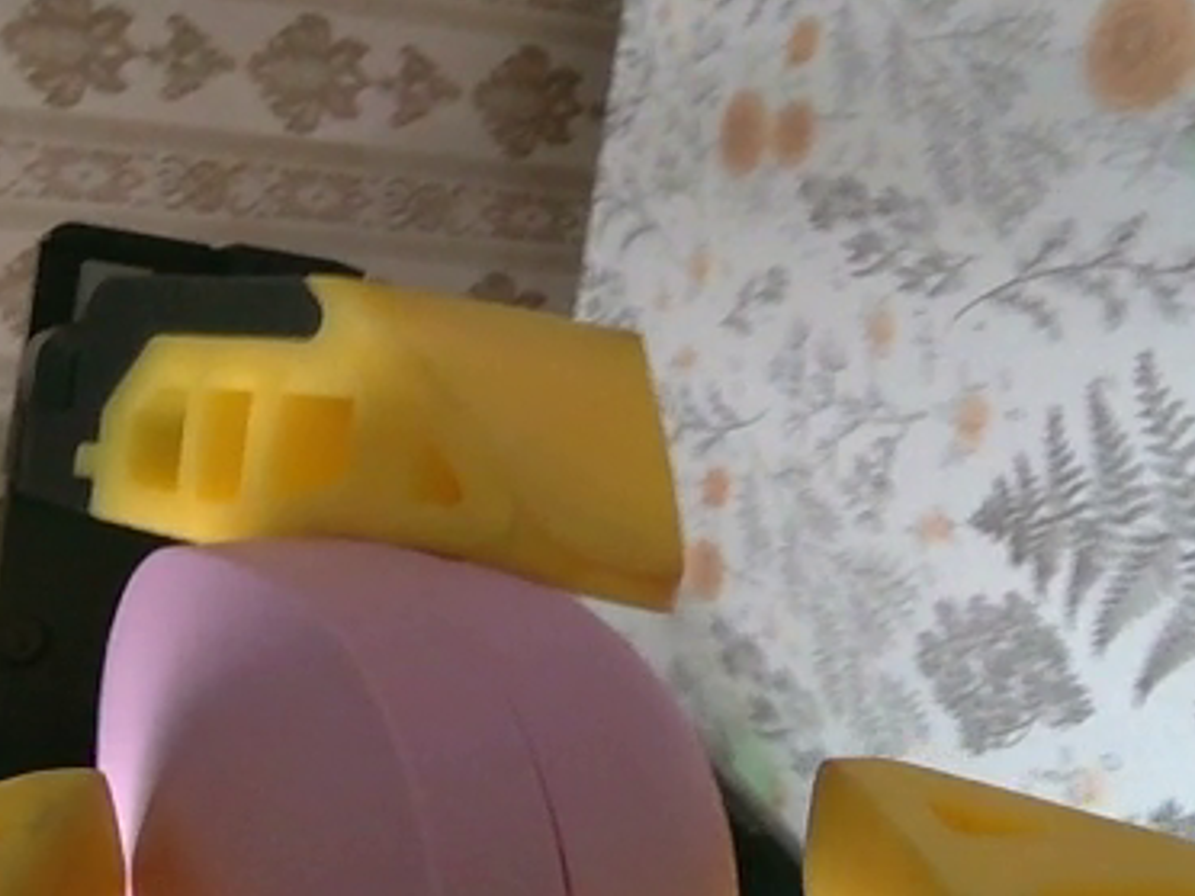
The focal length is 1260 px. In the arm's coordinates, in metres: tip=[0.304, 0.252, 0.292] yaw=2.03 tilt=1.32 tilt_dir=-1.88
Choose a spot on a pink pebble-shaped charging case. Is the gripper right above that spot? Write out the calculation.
Pink pebble-shaped charging case: at (422, 817)
Where the gripper would land: (465, 820)
Gap right in the picture ≈ 0.022 m (measured in the arm's xy plane; from this camera angle, the point appears left of the landing spot)
Gap up in the picture ≈ 0.001 m
Picture right, in the arm's axes = (cos(yaw), sin(yaw)) = (cos(2.03), sin(2.03)) = (-0.443, 0.896)
Picture up, in the arm's axes = (-sin(yaw), cos(yaw)) = (-0.896, -0.443)
Move = gap right × picture right + gap up × picture up = 0.022 × (-0.443, 0.896) + 0.001 × (-0.896, -0.443) = (-0.011, 0.019) m
New position = tip + move = (0.304, 0.252) + (-0.011, 0.019) = (0.293, 0.271) m
Distance to move = √((-0.011)² + 0.019²) = 0.022 m
Lined up (within 0.02 m)? 0.022 ≥ 0.02, so no
